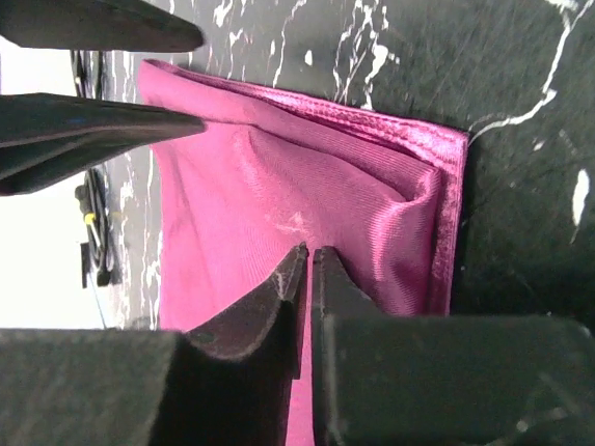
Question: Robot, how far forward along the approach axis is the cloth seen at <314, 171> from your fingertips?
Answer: 2.2 centimetres.

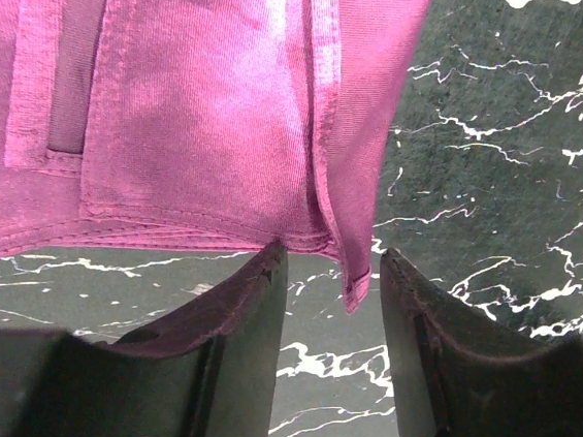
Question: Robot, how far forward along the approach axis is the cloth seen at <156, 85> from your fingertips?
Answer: 2.0 centimetres.

